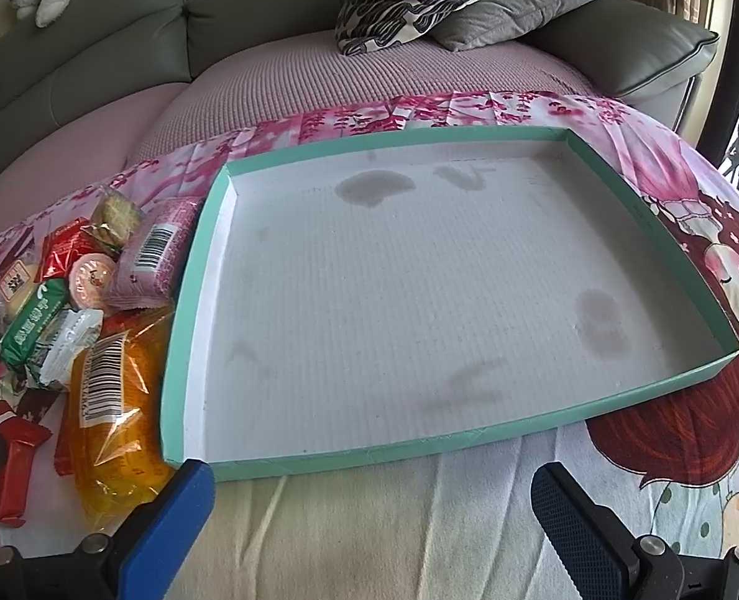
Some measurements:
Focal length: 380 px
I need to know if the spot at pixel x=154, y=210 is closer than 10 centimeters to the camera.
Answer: Nope
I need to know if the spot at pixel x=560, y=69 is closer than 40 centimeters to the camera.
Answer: Nope
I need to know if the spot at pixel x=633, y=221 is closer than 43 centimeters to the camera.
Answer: Yep
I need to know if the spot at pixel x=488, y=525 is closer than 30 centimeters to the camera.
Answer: Yep
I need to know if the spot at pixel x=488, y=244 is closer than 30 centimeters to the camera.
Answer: Yep
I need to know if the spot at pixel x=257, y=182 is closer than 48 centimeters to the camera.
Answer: Yep
